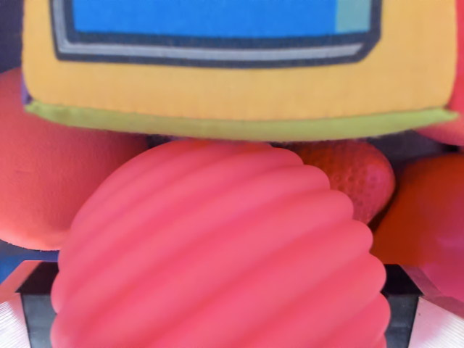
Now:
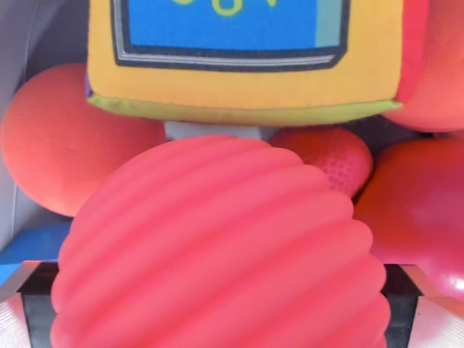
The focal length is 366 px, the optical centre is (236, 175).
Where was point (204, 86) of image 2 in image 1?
[179, 89]
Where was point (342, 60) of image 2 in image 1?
[373, 52]
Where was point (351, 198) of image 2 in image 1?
[370, 222]
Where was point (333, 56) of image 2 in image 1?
[360, 45]
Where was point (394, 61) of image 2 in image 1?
[447, 53]
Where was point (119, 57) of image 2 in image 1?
[61, 49]
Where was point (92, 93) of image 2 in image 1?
[30, 98]
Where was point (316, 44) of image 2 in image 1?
[337, 29]
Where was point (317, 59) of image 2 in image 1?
[338, 50]
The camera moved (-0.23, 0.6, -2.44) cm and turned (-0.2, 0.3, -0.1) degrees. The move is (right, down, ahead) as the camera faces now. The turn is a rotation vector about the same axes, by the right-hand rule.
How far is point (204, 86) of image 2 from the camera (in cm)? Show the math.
In image 1: (179, 89)
Lens distortion: small
Without the rotation = (179, 89) rotated by (0.2, -0.3, 0.1) degrees = (177, 87)
Shift in x = 177 - 204 = -27 px
Pixels from centre = 177 - 236 = -59 px
Depth = (focal length * move right - pixels from centre * move ahead) / shift = (366 * (-0.23) - (-59) * (-2.44)) / (-27) = (-84.18 - 143.96) / (-27) = -228.14 / (-27) = 8.4 cm
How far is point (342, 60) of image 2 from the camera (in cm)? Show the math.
In image 1: (373, 52)
Lens distortion: small
Without the rotation = (373, 52) rotated by (0.2, -0.3, 0.1) degrees = (371, 51)
Shift in x = 371 - 342 = 29 px
Pixels from centre = 371 - 236 = 135 px
Depth = (focal length * move right - pixels from centre * move ahead) / shift = (366 * (-0.23) - 135 * (-2.44)) / 29 = (-84.18 - (-329.4)) / 29 = 245.22 / 29 = 8.5 cm
